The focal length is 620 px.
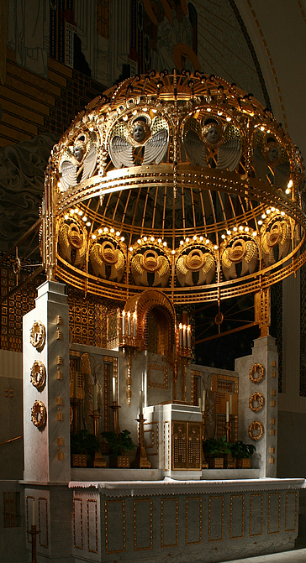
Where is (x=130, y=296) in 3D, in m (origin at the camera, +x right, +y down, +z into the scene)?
(-0.38, 0.26, 10.65)

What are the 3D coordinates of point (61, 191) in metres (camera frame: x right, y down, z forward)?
(-1.20, -1.18, 8.23)

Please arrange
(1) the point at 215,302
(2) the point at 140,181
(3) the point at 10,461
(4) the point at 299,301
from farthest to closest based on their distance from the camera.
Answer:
(4) the point at 299,301 > (1) the point at 215,302 > (3) the point at 10,461 > (2) the point at 140,181

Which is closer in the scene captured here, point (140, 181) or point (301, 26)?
point (140, 181)

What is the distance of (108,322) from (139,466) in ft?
7.72

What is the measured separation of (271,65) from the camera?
16.0 meters

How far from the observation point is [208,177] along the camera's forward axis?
7519 mm

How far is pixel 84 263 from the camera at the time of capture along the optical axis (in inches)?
396

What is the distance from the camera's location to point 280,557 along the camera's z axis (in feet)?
28.2

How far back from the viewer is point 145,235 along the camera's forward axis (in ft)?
36.7

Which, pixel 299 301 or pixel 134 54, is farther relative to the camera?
pixel 299 301

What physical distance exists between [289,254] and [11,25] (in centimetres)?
607

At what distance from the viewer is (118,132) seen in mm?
7448

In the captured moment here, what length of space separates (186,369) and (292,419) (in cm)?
488

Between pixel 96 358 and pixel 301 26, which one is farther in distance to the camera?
pixel 301 26

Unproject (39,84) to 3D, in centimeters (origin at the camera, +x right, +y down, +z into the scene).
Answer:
(-197, -341, 1086)

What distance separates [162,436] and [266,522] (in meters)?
2.01

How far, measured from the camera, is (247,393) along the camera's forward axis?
10697 mm

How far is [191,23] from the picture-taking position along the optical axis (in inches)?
557

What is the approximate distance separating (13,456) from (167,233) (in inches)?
182

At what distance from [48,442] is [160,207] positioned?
6.08 m

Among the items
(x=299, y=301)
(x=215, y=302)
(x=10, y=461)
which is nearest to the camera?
(x=10, y=461)

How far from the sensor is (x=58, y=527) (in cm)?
732
